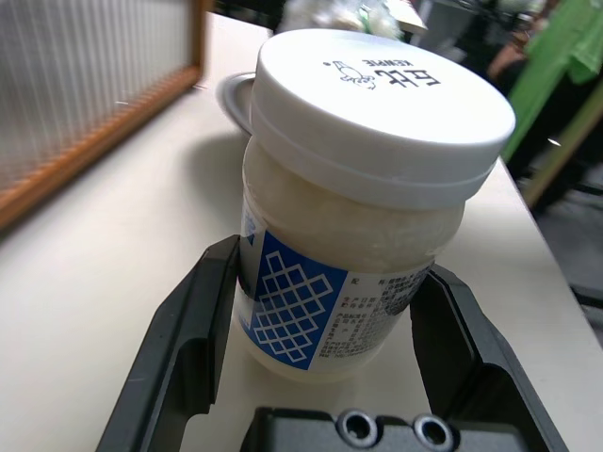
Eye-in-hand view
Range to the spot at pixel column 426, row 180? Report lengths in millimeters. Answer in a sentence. Relative to the camera, the spot at pixel column 426, row 180 sits at a depth of 63 mm.
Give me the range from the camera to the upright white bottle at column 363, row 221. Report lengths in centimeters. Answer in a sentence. Relative to the camera, the upright white bottle at column 363, row 221 sits at a depth of 7 cm.
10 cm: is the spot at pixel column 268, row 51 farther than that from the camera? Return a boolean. false
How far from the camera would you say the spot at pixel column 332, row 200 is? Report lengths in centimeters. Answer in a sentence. In this image, the depth of the spot at pixel column 332, row 200 is roughly 7 cm.
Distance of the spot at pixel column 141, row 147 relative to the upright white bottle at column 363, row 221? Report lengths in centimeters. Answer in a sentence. The segment joining the upright white bottle at column 363, row 221 and the spot at pixel column 141, row 147 has a length of 23 cm.
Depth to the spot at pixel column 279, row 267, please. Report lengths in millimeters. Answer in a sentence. The camera sees the spot at pixel column 279, row 267 at a depth of 85 mm.
